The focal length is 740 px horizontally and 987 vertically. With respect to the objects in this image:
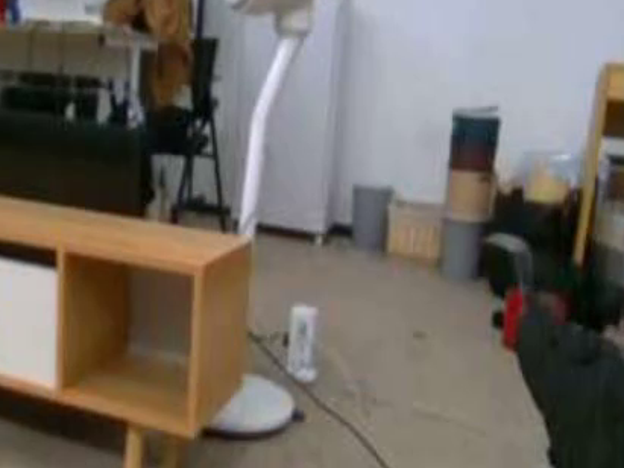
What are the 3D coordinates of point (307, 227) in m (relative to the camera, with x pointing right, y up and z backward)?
(-0.043, 0.025, -4.226)

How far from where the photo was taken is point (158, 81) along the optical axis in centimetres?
331.2

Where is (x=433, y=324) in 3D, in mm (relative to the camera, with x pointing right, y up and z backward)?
(443, -263, -2952)

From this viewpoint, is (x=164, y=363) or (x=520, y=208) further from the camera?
(x=520, y=208)

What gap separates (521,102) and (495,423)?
244.4cm

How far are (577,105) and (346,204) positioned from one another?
4.023 ft

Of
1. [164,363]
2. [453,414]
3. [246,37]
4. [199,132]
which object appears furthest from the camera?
[246,37]

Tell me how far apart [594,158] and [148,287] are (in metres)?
2.171

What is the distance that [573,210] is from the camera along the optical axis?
11.399 feet

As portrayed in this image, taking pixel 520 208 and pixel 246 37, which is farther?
pixel 246 37

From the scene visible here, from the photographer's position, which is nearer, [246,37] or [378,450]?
[378,450]

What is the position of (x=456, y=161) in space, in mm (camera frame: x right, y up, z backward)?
(659, 248, -3796)

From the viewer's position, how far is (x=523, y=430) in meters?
2.058

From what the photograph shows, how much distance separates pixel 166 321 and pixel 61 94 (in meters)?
2.012

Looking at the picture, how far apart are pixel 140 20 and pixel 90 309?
199.1cm

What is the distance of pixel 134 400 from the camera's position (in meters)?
1.408

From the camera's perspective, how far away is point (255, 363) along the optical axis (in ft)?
7.439

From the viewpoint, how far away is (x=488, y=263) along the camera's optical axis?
3080mm

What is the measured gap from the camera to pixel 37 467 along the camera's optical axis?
4.815 ft

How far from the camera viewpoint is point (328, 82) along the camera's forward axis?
13.552 feet

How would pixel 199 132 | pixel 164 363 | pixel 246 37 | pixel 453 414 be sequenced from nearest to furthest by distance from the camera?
pixel 164 363, pixel 453 414, pixel 199 132, pixel 246 37

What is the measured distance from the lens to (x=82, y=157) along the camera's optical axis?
1.696 metres

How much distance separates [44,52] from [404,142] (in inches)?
86.38
